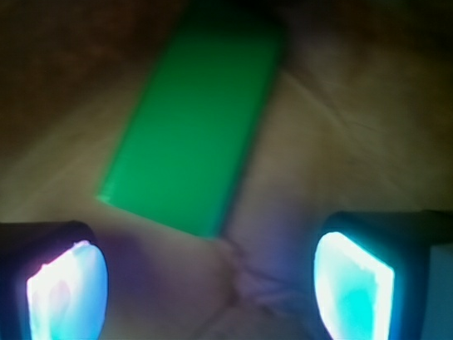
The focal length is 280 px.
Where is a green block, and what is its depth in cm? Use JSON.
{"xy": [174, 173], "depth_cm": 6.8}
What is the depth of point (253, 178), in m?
0.081
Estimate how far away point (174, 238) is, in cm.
7.8
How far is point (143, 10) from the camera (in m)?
0.085
